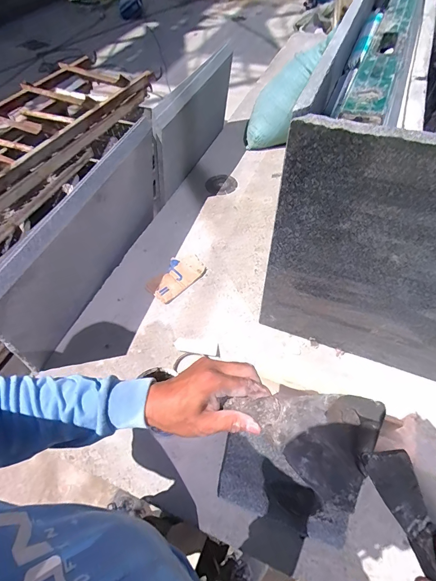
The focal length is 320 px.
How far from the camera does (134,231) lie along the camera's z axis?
94.0 centimetres

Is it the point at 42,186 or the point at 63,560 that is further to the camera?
the point at 42,186

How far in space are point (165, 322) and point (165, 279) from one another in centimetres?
12.4

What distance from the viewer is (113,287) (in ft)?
2.76

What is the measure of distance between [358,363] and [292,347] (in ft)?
0.49

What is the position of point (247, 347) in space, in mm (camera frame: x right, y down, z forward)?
(69, 134, 752)

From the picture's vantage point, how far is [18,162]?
1.46 metres

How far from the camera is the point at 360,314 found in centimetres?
61.4

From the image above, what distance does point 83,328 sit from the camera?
31.09 inches

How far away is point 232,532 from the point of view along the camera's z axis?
0.56 meters

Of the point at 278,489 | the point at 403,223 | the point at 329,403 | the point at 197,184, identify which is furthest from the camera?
the point at 197,184

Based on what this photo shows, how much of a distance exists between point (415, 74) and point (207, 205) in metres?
0.62

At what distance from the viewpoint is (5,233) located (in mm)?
1445

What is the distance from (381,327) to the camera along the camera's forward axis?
0.62 meters

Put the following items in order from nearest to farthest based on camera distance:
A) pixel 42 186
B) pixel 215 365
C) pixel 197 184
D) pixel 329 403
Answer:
pixel 329 403 → pixel 215 365 → pixel 197 184 → pixel 42 186

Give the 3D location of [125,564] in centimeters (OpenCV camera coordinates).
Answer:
(-7.7, 22.7, 26.5)

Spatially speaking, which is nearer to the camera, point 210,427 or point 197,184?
point 210,427

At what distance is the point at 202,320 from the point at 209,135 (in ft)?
2.66

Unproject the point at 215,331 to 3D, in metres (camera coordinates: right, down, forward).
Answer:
(-0.005, 0.098, 0.773)

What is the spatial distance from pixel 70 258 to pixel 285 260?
0.44 metres

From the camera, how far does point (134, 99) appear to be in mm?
2070

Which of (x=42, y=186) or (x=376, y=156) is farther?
(x=42, y=186)

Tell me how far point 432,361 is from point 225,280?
498 millimetres
